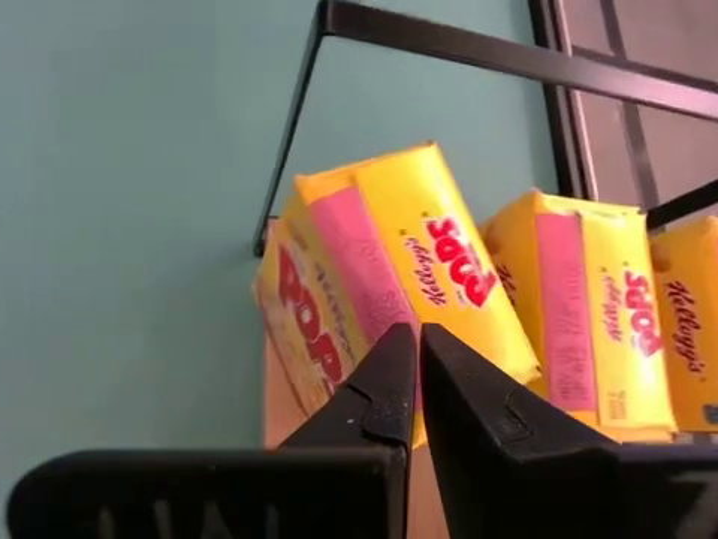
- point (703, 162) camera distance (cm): 159.4
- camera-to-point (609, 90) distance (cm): 14.0
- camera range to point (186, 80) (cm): 29.6
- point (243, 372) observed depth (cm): 26.1
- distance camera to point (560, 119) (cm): 36.6
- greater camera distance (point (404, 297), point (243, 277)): point (243, 277)
